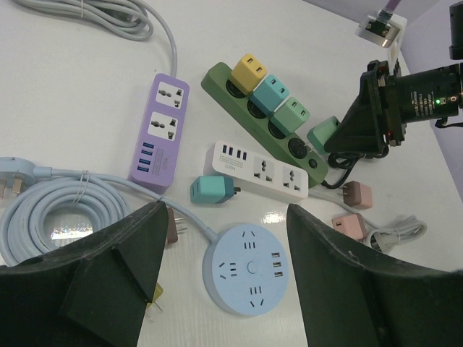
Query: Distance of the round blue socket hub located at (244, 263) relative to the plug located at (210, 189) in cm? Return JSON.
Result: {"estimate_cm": 9.8}
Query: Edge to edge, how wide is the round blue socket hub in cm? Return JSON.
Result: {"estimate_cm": 10.9}
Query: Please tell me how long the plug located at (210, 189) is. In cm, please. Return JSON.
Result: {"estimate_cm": 6.5}
